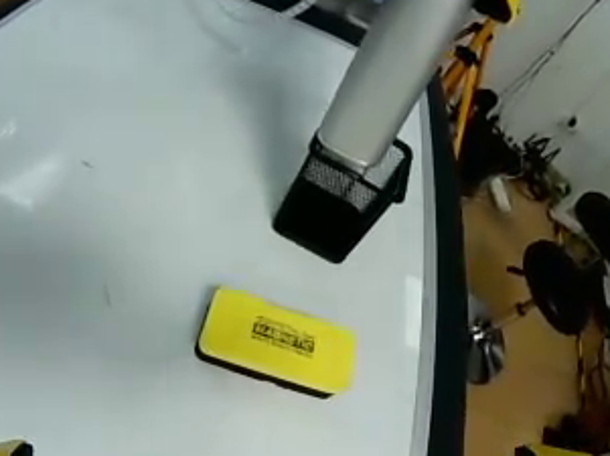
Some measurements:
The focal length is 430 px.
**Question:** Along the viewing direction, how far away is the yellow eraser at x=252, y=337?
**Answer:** Estimated at 287 mm.

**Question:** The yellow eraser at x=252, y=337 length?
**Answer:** Best guess, 111 mm.

